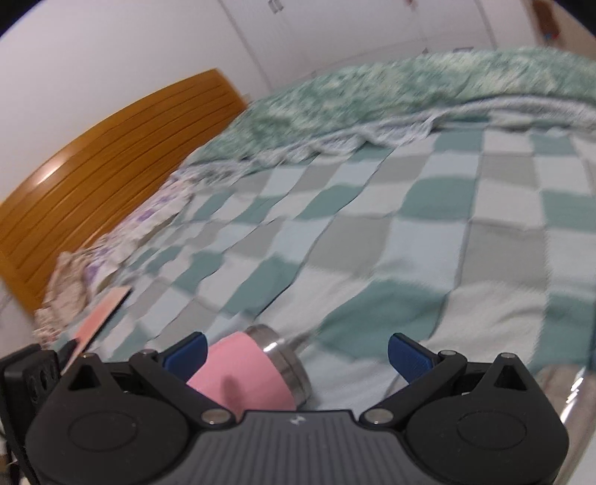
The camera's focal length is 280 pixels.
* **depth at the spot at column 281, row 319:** 291mm
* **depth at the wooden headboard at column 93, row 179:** 978mm
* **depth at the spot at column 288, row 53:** 1585mm
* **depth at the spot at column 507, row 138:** 355mm
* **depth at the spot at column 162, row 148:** 1236mm
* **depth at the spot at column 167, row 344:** 354mm
